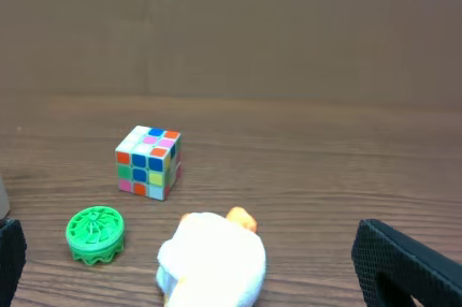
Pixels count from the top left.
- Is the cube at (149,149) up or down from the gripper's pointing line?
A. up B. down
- B.
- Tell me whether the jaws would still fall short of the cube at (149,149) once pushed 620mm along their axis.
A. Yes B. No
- B.
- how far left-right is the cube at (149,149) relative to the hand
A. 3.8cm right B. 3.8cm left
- B.
